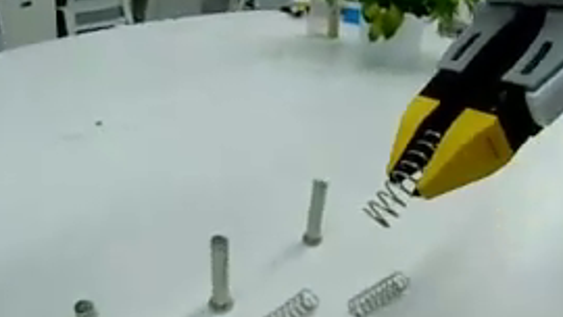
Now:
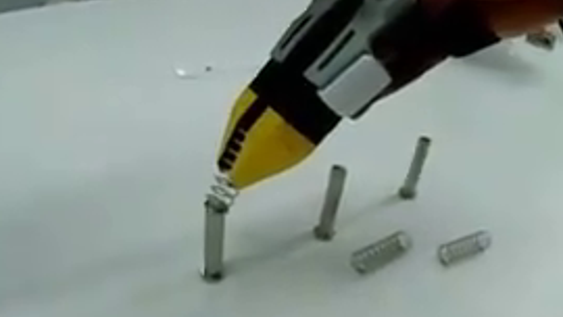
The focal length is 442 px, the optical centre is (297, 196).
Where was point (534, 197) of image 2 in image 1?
[456, 214]
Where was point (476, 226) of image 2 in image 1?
[392, 266]
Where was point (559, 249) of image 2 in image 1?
[489, 270]
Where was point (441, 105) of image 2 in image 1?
[347, 124]
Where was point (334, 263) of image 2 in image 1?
out of view
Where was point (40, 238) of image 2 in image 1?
out of view
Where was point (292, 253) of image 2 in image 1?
out of view
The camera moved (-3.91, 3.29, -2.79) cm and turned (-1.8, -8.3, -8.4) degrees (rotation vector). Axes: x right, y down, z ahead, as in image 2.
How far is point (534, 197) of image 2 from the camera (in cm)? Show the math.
Match in image 1: (456, 214)
Lens distortion: too large to triangulate
Estimated depth ≈ 43.5 cm
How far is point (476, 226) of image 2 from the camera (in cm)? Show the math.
Match in image 1: (392, 266)
Lens distortion: too large to triangulate
Estimated depth ≈ 37.5 cm
